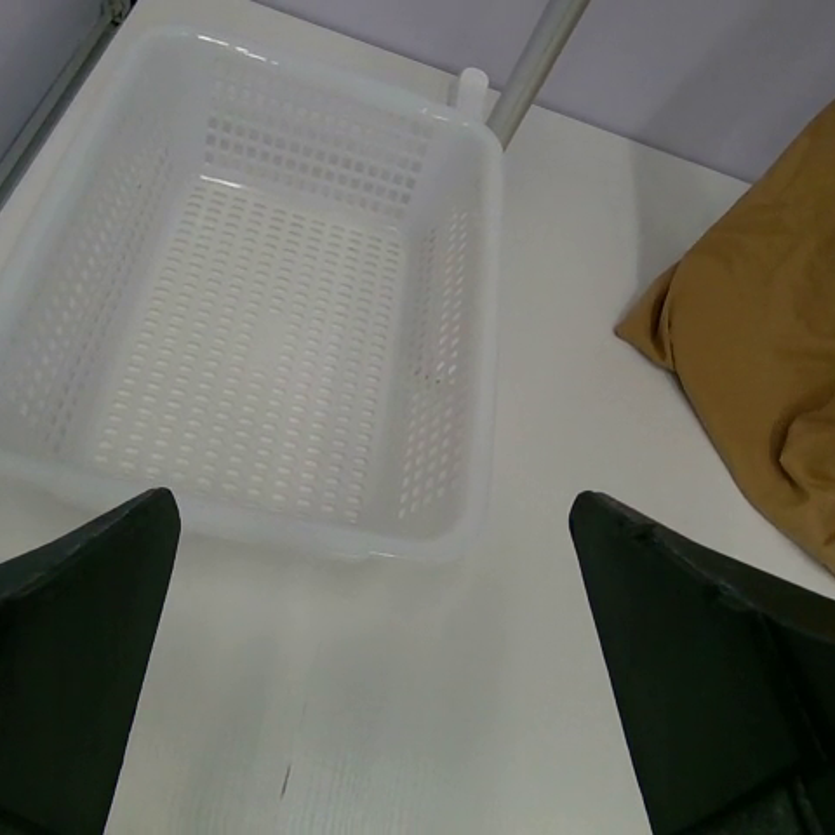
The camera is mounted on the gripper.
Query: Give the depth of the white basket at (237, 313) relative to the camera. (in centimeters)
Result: Around 48.2cm.
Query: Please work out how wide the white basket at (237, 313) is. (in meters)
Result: Just about 0.266m.
